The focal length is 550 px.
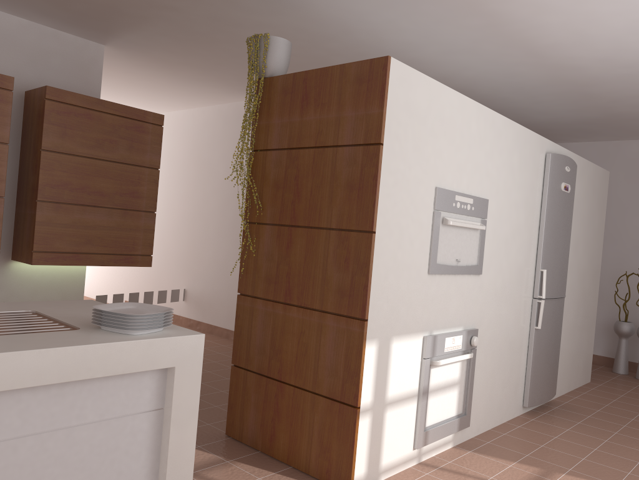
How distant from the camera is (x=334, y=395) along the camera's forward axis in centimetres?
260

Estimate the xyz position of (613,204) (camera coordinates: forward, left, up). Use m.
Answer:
(6.16, -3.27, 0.40)

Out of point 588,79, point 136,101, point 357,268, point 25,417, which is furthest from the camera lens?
point 136,101

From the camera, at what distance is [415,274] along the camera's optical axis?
280cm

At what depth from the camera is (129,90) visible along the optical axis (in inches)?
229

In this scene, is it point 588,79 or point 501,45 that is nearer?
point 501,45

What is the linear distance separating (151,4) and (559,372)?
13.5ft

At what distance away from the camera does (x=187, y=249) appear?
6352 millimetres

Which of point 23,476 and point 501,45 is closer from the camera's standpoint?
point 23,476

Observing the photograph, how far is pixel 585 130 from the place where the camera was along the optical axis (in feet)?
19.1

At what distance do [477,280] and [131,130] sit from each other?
8.92ft

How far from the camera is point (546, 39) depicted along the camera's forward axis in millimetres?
3442

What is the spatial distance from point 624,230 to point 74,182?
218 inches

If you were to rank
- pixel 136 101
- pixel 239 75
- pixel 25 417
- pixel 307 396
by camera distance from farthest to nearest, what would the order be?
pixel 136 101, pixel 239 75, pixel 307 396, pixel 25 417

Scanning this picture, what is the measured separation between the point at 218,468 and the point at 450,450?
1.34 meters

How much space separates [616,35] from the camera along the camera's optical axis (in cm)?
328

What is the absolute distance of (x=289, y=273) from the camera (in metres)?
2.84

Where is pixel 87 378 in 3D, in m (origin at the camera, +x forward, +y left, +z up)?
(1.58, 0.66, -0.40)

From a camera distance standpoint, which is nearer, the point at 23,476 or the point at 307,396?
the point at 23,476

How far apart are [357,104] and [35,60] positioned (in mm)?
2680

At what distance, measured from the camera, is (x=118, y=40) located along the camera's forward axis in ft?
13.7

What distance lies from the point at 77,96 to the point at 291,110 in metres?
1.83

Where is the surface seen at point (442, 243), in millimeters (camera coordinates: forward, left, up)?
(2957, -655, -18)
